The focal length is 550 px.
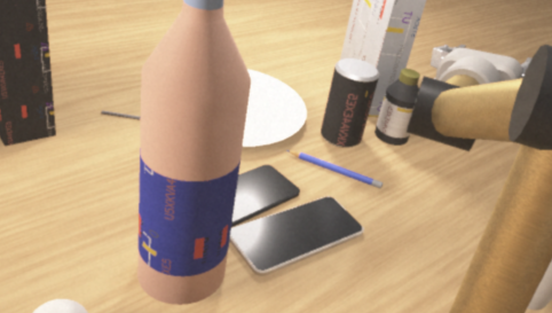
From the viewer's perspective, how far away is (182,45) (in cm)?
42.6

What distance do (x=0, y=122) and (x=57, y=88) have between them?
0.154 meters

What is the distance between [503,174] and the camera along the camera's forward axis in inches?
32.88

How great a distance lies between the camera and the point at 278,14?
1.236 m

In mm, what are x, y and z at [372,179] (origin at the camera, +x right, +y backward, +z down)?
(136, -761, 32)

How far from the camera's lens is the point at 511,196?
0.337 m

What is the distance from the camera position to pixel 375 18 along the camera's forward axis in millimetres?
879

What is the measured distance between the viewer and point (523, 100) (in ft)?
1.051

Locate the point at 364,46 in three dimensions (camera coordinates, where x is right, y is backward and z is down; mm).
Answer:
(152, -924, -187)

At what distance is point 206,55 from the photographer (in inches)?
16.79

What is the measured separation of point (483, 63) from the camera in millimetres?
609

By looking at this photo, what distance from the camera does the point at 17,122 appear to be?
2.354 feet

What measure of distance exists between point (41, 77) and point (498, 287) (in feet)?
1.901

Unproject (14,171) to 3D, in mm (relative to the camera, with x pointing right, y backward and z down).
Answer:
(-303, -692, 17)
